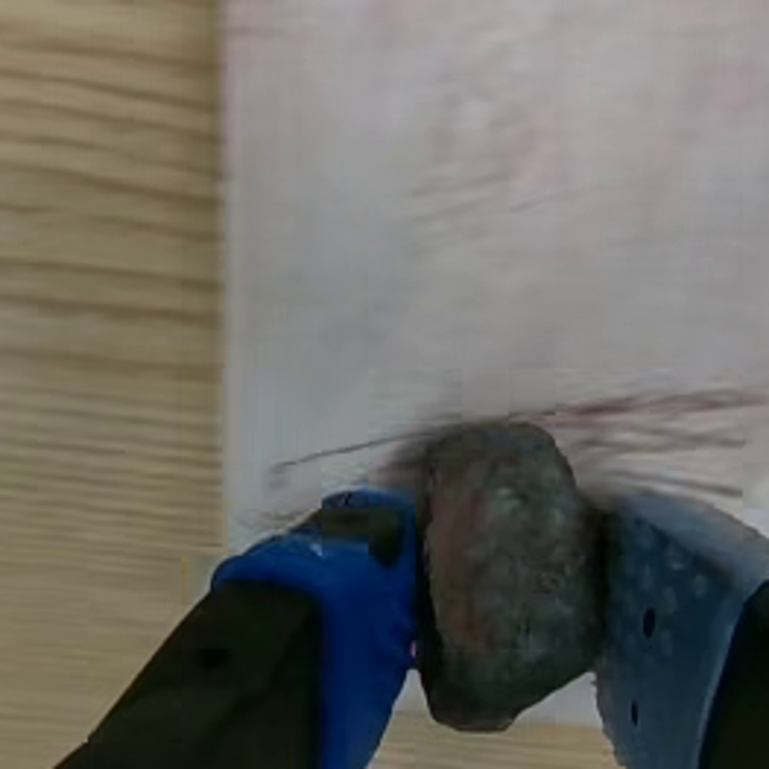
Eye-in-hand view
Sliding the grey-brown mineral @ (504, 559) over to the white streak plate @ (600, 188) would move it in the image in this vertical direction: up.
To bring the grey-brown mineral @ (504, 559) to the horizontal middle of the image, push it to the left.
